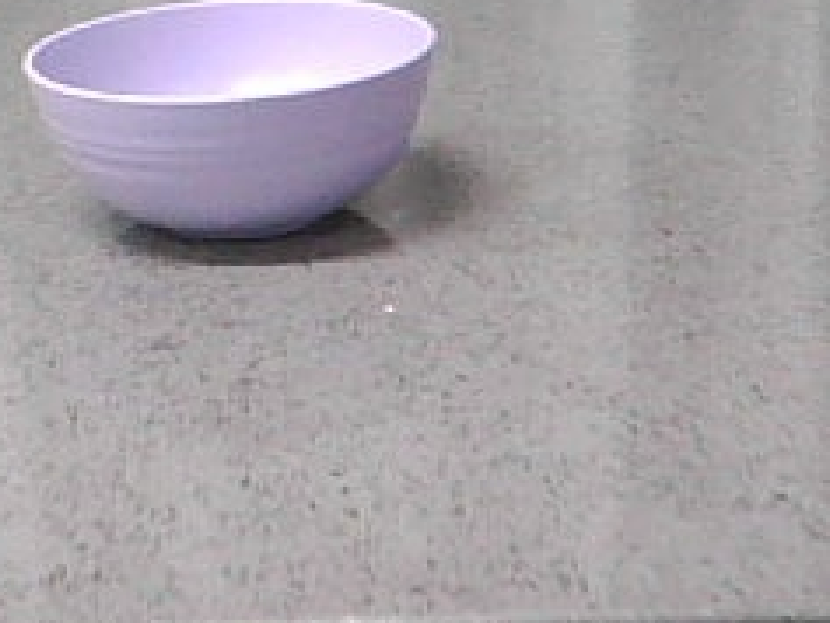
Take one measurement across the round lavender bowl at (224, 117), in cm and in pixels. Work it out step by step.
Actual size ≈ 11.4 cm
Opposite edges: (43, 117), (415, 117)
Size in the image = 415 - 43 = 372 px
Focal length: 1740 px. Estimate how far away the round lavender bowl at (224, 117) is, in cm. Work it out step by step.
Distance = focal length * actual size / size in the image = 1740 * 11.4 / 372 = 53.3 cm
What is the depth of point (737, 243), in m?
0.53
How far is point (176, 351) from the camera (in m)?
0.48
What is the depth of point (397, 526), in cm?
38.4
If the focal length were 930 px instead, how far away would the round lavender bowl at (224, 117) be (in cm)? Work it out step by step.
Distance = focal length * actual size / size in the image = 930 * 11.4 / 372 = 28.5 cm
